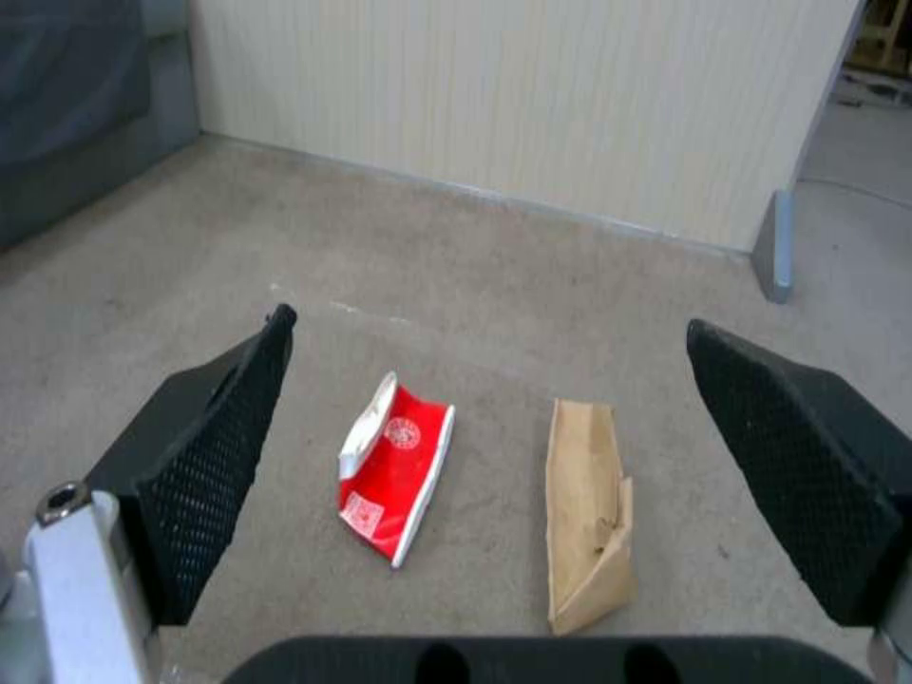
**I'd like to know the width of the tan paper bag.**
3 inches.

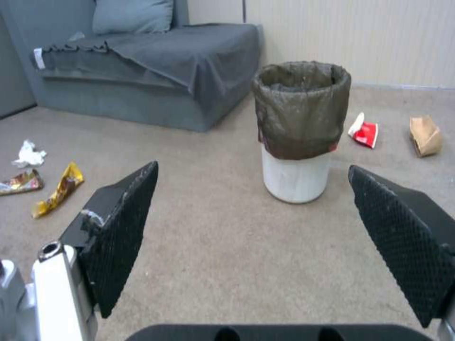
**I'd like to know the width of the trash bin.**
8 inches.

